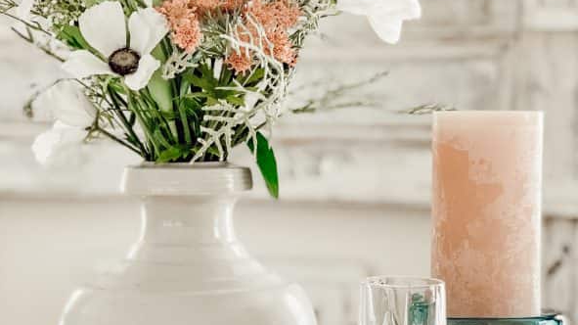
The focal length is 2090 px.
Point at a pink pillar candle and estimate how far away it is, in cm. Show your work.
Pixel: (488, 212)
Edges: (484, 112), (490, 316)
Apparent size = √((490 − 484)² + (316 − 112)²) = 204 px
True size ≈ 15.6 cm
Distance = focal length × true size / apparent size = 2090 × 15.6 / 204 = 159.8 cm
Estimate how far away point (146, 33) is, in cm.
154.2
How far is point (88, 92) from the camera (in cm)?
162.9
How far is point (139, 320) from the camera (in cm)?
159.4
